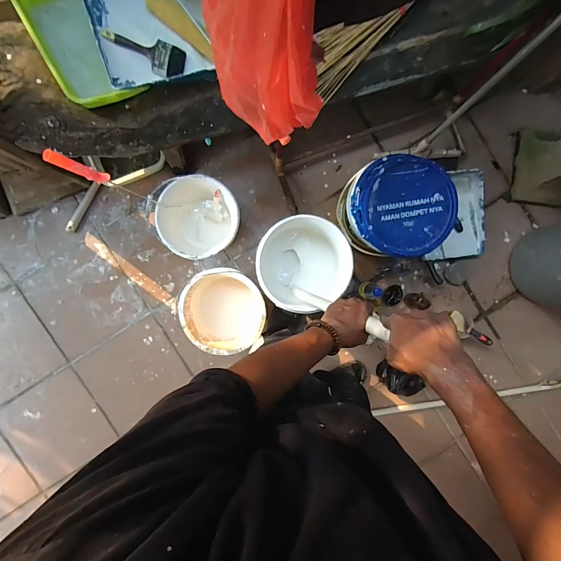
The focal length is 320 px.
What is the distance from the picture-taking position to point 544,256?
121.0 cm

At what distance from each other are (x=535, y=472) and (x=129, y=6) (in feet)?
4.140

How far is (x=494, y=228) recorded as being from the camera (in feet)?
4.413

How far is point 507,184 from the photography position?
1354 millimetres

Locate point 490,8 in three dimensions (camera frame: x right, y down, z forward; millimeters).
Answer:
(653, -844, 981)

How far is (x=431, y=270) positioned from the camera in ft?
4.261

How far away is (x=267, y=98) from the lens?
494mm

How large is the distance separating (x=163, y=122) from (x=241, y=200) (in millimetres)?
402

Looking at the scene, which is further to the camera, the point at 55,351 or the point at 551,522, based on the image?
the point at 55,351

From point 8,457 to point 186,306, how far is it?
40.91 inches

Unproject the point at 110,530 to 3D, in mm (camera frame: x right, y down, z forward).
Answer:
(-79, 117, 148)

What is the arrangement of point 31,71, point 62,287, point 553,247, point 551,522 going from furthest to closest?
point 62,287, point 553,247, point 31,71, point 551,522

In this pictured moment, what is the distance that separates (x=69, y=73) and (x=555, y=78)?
175.0 cm

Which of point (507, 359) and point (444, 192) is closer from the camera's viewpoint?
point (444, 192)

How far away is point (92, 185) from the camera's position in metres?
1.257

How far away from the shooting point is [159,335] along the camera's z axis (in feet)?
4.306

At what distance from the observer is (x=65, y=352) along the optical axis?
131.1 centimetres

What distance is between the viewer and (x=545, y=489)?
11.54 inches

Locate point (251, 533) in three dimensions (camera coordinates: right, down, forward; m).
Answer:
(-0.015, 0.131, 0.164)

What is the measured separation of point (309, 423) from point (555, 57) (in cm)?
166.6

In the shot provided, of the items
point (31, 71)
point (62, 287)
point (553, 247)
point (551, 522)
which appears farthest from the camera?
point (62, 287)

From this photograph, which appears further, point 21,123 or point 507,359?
point 507,359

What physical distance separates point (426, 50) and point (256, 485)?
1.268m
